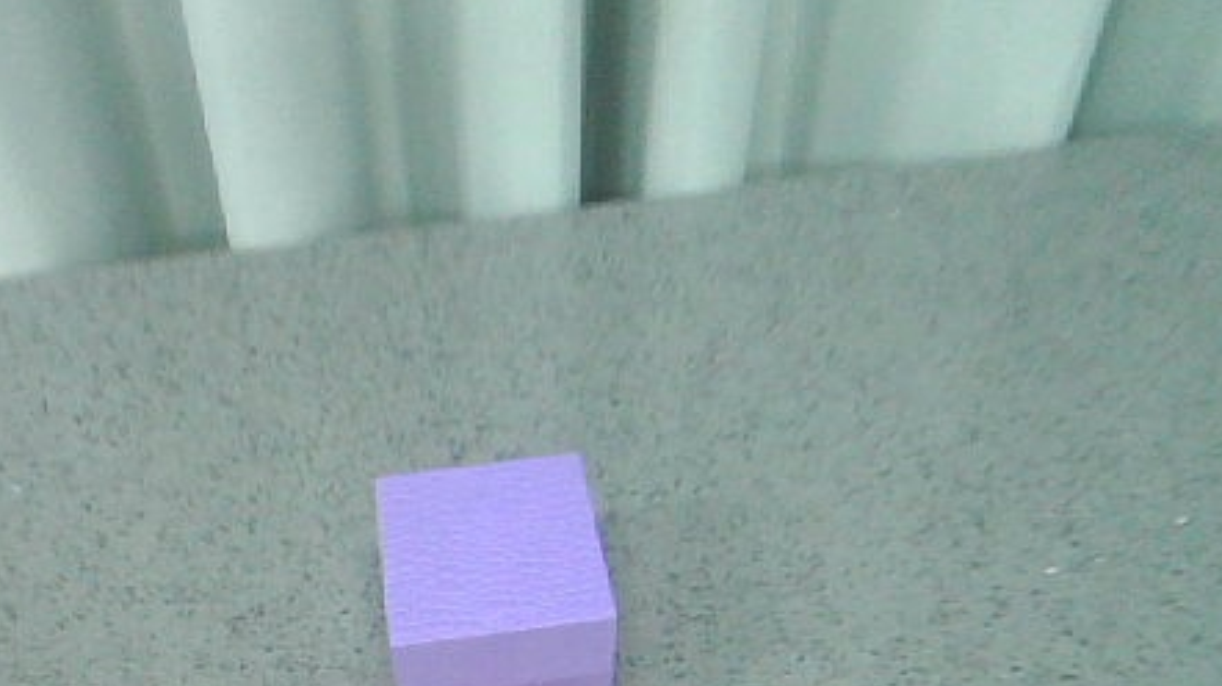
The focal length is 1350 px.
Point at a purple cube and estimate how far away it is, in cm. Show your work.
Position in the image: (493, 568)
Endpoints: (387, 621), (612, 593)
Apparent span = √((612 − 387)² + (621 − 593)²) = 227 px
Real span ≈ 6.0 cm
Distance from the camera = focal length × real span ÷ apparent span = 1350 × 6.0 ÷ 227 = 35.7 cm
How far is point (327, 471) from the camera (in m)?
0.476
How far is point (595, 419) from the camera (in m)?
0.485
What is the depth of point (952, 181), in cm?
56.5
